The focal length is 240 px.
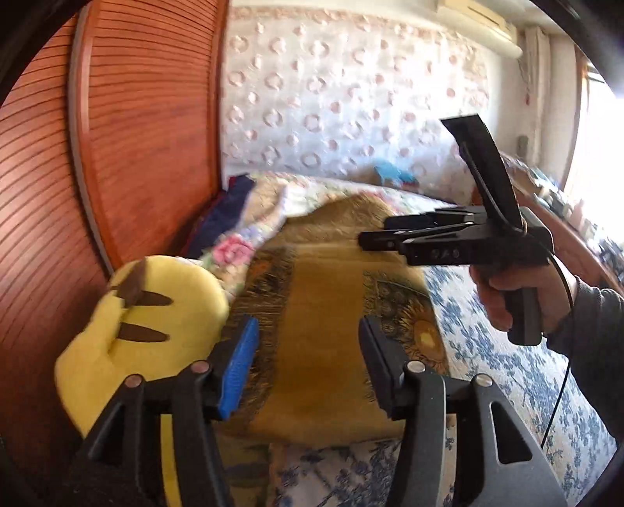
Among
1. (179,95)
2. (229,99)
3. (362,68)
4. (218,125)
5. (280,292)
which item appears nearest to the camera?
(280,292)

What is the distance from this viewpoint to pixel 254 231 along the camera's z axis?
0.67m

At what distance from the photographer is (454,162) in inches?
66.91

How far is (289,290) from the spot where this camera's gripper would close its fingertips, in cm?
5.3

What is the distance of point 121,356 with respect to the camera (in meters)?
0.22

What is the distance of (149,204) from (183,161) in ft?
0.76

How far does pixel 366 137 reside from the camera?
1702mm

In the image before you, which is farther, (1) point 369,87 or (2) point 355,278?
(1) point 369,87

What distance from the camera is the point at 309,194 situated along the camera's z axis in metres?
1.09

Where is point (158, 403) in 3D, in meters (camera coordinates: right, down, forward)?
(-0.051, 0.048, 0.057)

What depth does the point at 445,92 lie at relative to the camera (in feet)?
4.46

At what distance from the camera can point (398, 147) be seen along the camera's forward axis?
1728 mm

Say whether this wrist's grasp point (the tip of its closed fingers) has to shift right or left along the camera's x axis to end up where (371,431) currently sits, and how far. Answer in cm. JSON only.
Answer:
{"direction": "right", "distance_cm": 3.3}

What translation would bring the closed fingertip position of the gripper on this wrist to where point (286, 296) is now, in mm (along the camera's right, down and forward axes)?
(-17, -6, 46)

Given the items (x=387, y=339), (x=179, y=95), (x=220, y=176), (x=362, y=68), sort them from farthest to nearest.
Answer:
(x=362, y=68), (x=220, y=176), (x=179, y=95), (x=387, y=339)

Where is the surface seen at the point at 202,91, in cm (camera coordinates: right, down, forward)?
(-41.0, -63.9, 68.4)

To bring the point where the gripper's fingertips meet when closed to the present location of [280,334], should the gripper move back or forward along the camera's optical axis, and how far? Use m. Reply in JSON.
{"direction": "forward", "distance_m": 0.024}

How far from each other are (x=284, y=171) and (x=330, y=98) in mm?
720

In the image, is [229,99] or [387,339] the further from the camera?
[229,99]

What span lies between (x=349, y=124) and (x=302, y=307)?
1861 millimetres

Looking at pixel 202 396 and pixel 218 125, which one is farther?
pixel 218 125

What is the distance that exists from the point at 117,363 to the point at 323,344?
271 millimetres

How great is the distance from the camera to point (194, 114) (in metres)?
0.67

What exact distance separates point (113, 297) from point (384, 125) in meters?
1.98

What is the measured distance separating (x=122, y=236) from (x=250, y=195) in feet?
1.84

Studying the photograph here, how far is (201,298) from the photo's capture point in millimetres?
326

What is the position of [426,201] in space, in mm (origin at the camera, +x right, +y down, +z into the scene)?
(661, -324, 1227)
